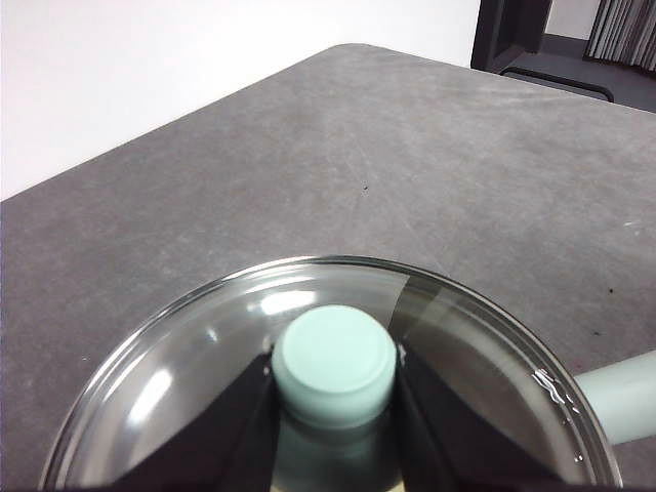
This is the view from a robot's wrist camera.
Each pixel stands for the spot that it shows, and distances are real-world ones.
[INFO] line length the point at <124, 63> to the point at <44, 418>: 39 cm
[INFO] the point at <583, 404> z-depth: 15 cm
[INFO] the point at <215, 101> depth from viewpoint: 65 cm
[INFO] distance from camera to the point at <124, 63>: 53 cm
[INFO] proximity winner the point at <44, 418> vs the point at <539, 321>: the point at <44, 418>
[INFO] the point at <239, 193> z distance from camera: 49 cm
